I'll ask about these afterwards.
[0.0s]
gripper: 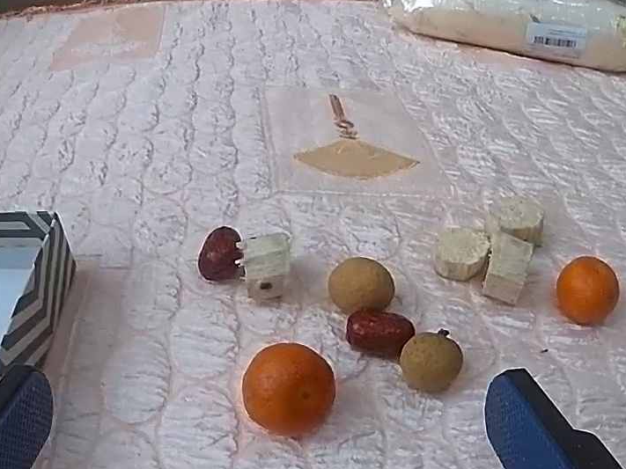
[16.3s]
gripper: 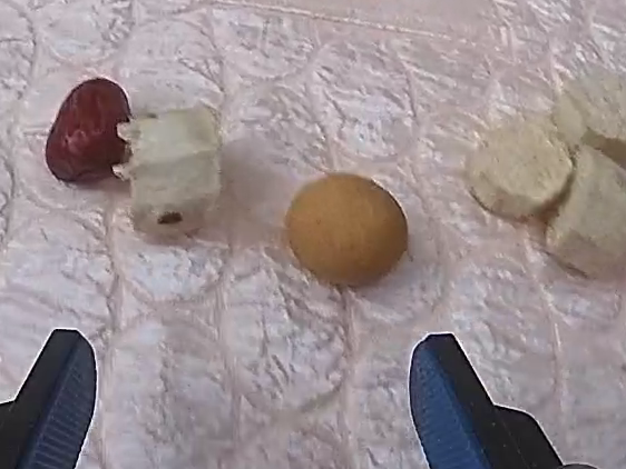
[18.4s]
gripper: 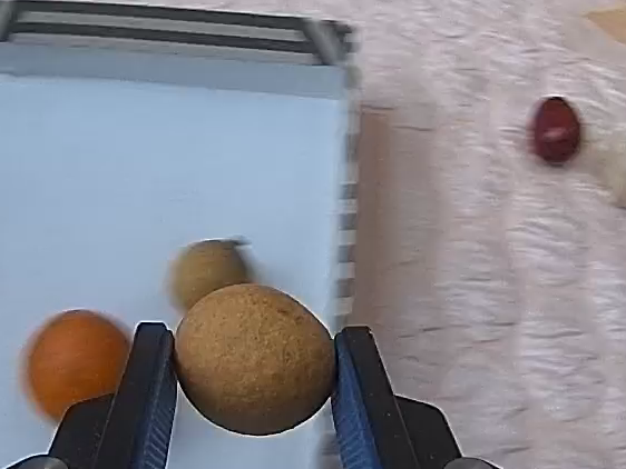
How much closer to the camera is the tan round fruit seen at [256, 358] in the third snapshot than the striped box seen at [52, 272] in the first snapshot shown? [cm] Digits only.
13
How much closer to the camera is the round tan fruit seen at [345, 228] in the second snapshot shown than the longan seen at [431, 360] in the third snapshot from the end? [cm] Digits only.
4
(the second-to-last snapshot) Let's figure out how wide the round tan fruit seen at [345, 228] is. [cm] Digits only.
3
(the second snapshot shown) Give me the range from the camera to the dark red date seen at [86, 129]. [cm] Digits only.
16
